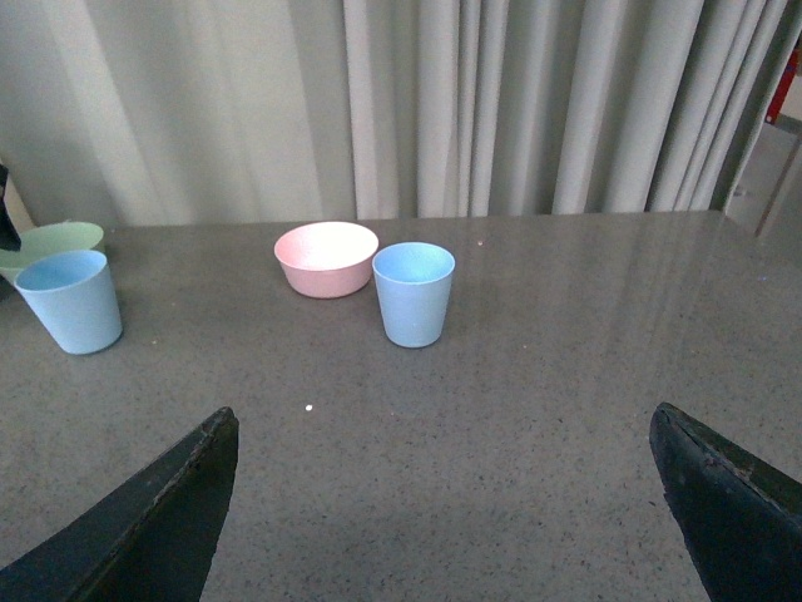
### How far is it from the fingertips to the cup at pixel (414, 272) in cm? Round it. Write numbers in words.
Forty-one centimetres.

